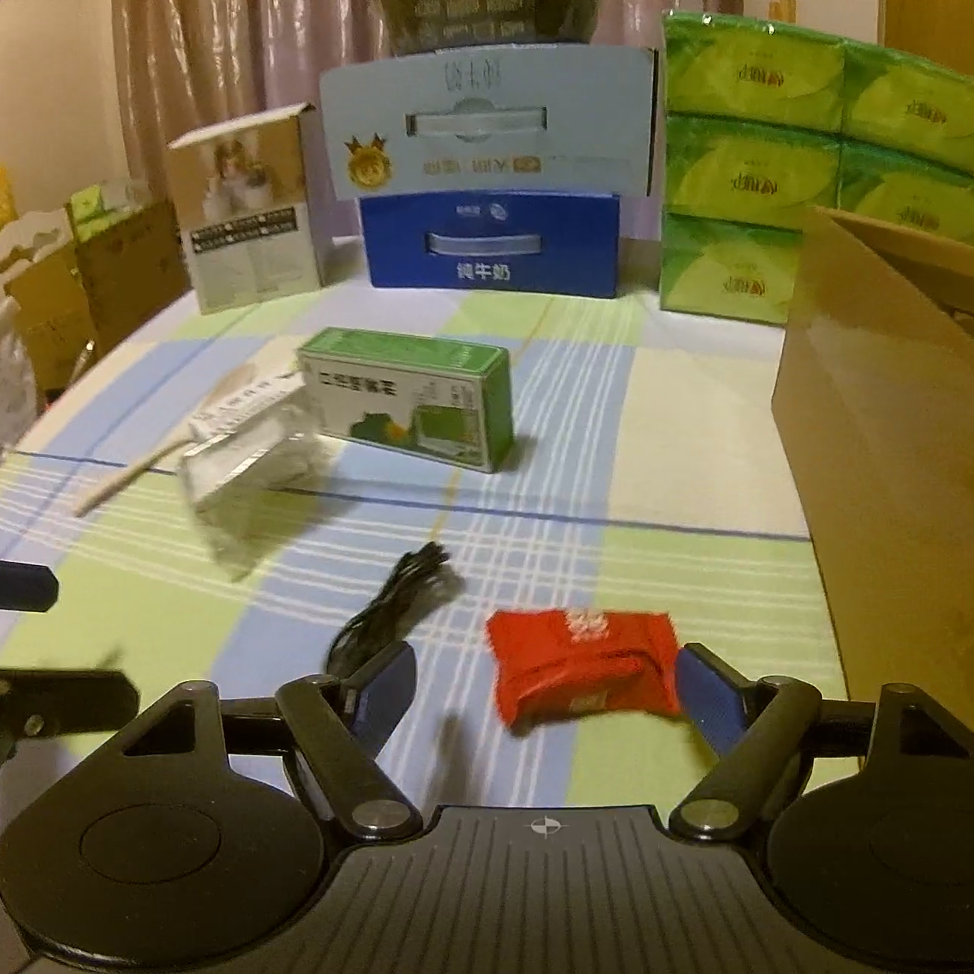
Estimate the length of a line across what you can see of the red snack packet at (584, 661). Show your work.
True size ≈ 3.6 cm
Edges: (581, 610), (588, 712)
Apparent size = sqrt((588 - 581)^2 + (712 - 610)^2) = 102 px
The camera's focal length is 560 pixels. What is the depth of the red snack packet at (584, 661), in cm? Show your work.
Depth = focal length * true size / apparent size = 560 * 3.6 / 102 = 19.8 cm
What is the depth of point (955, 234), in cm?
30.5
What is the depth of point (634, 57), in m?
0.300
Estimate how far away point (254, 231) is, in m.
0.424
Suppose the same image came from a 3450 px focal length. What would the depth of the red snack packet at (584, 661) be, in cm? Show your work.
Depth = focal length * true size / apparent size = 3450 * 3.6 / 102 = 121.8 cm
